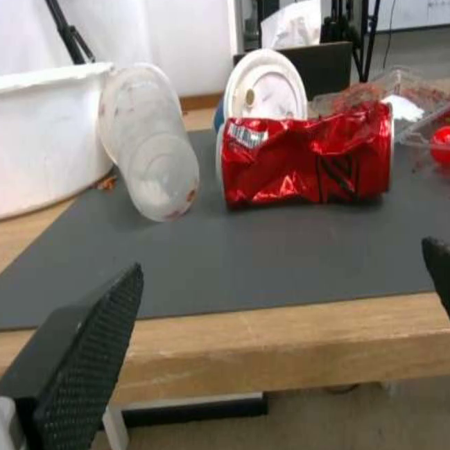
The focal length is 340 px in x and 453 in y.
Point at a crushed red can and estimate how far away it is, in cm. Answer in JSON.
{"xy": [332, 158], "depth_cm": 25.9}
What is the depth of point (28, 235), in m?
0.296
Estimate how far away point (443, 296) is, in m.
0.107
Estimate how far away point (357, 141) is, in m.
0.248
